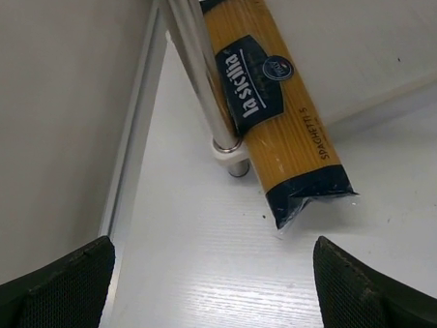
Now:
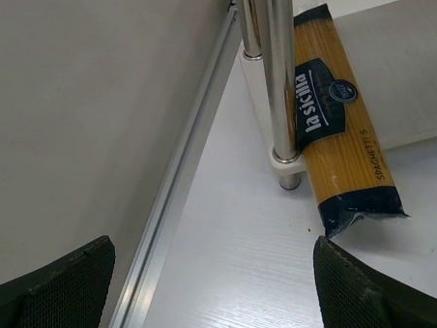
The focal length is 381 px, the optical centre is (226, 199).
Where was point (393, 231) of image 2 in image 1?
[346, 209]
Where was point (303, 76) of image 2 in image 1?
[234, 57]
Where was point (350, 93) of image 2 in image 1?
[285, 69]
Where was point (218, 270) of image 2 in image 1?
[177, 271]
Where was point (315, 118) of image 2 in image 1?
[252, 101]
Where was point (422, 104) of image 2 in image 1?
[362, 72]
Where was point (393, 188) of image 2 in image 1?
[340, 166]
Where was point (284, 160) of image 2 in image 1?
[226, 149]
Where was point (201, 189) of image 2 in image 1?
[149, 188]
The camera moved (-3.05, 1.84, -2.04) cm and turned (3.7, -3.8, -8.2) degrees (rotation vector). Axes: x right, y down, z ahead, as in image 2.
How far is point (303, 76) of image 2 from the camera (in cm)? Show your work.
In image 1: (234, 57)
Lens distortion: small
Without the rotation = (234, 57) rotated by (-3.7, 3.8, 8.2) degrees = (277, 88)
Shift in x = 277 − 303 = -26 px
Pixels from centre = 277 − 226 = 51 px
Depth = (focal length × move right − pixels from centre × move ahead) / shift = (381 × (-3.05) − 51 × (-2.04)) / (-26) = (-1162.05 − (-104.04)) / (-26) = -1058.01 / (-26) = 40.7 cm
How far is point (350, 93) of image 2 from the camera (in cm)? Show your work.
In image 1: (285, 69)
Lens distortion: small
Without the rotation = (285, 69) rotated by (-3.7, 3.8, 8.2) degrees = (326, 106)
Shift in x = 326 − 350 = -24 px
Pixels from centre = 326 − 226 = 100 px
Depth = (focal length × move right − pixels from centre × move ahead) / shift = (381 × (-3.05) − 100 × (-2.04)) / (-24) = (-1162.05 − (-204)) / (-24) = -958.05 / (-24) = 39.9 cm
